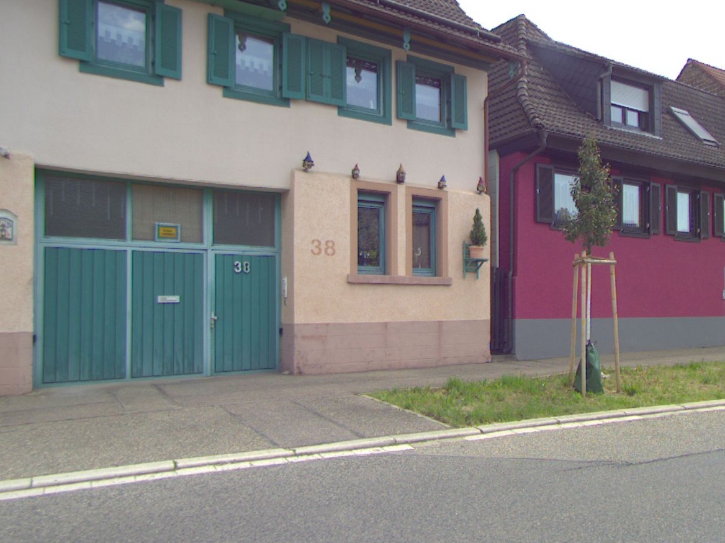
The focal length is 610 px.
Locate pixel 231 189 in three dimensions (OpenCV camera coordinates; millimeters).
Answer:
(-2143, -1285, 10239)

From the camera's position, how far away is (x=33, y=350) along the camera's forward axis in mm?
8651

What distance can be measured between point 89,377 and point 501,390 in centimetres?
584

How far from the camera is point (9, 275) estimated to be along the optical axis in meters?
8.21

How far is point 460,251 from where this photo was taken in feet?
38.5

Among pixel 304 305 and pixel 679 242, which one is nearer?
pixel 304 305

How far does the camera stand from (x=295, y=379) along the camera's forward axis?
8.93 m

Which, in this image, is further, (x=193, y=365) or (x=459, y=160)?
(x=459, y=160)

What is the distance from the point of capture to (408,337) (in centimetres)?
1108

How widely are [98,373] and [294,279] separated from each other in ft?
10.4

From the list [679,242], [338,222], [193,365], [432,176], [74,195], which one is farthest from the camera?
[679,242]

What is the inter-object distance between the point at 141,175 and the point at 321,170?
283cm

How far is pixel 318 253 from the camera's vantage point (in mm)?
10304

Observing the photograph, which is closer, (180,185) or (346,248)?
(180,185)

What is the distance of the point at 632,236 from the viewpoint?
14.2 metres

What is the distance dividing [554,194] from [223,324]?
9424 mm

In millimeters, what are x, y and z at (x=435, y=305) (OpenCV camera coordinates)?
(1381, 621, 11398)

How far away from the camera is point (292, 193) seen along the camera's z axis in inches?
399

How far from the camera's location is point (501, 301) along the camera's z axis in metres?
12.5

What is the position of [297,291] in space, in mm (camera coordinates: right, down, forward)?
(-1051, 317, 10080)

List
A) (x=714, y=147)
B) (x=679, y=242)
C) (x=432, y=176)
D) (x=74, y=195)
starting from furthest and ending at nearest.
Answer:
(x=714, y=147), (x=679, y=242), (x=432, y=176), (x=74, y=195)

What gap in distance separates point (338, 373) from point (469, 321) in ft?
10.6

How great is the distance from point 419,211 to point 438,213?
2.04 ft
